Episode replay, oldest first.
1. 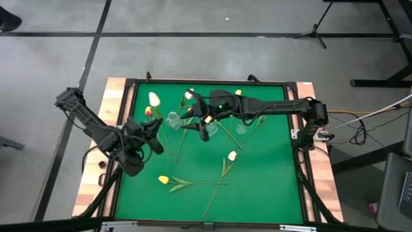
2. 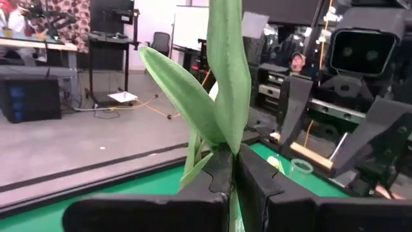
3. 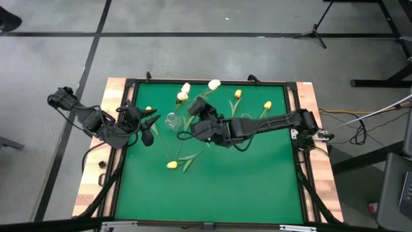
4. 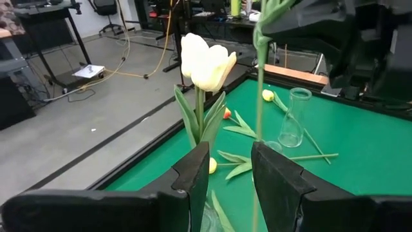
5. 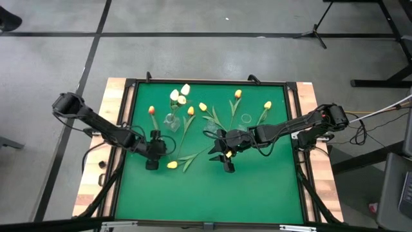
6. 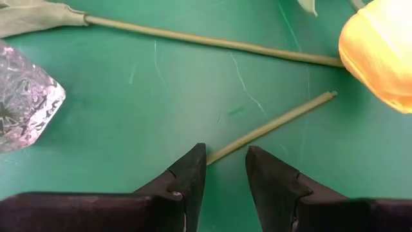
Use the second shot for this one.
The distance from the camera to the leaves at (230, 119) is 0.10 metres.
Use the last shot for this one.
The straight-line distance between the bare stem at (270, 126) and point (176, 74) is 0.06 metres.
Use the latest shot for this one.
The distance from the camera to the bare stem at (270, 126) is 0.11 metres.
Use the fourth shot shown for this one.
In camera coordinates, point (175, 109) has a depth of 2.20 metres.
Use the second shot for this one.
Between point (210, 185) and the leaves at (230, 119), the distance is 0.04 metres.
